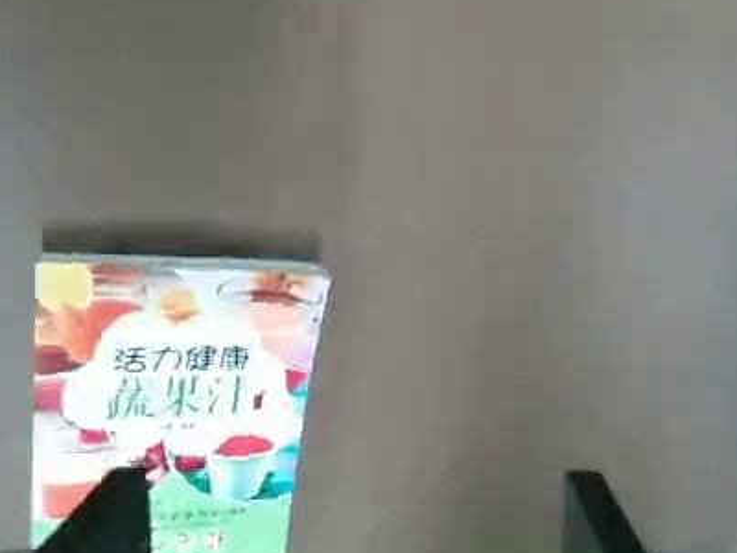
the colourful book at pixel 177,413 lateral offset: left by 14.0 centimeters
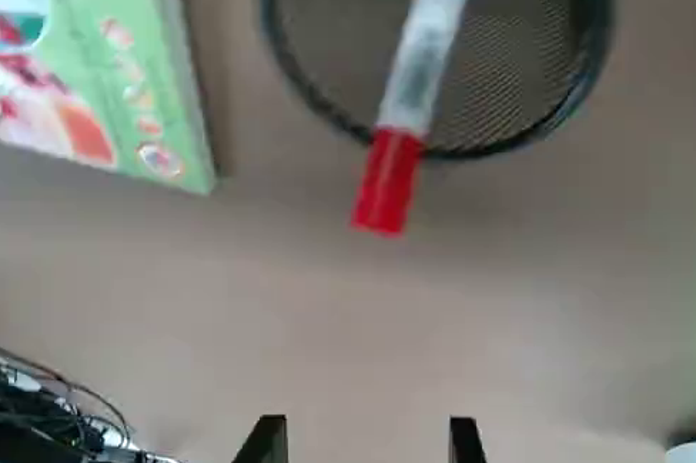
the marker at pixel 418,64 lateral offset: right by 1.4 centimeters
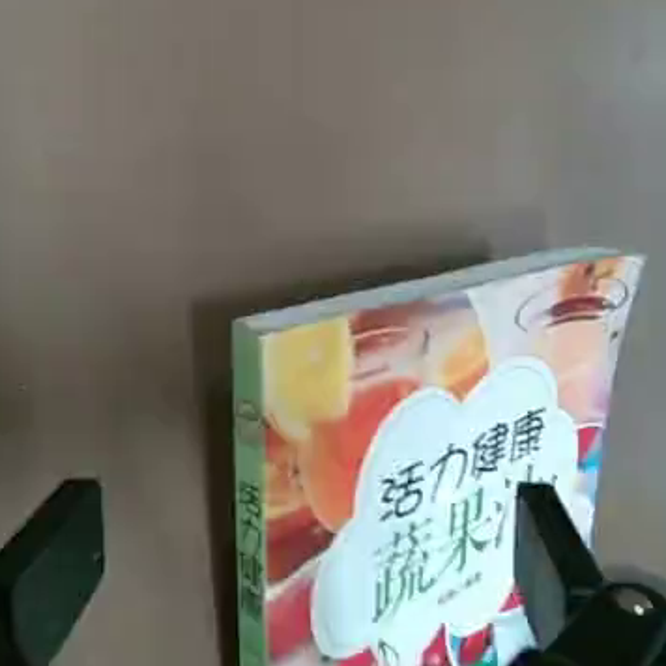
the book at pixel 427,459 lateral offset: right by 3.1 centimeters
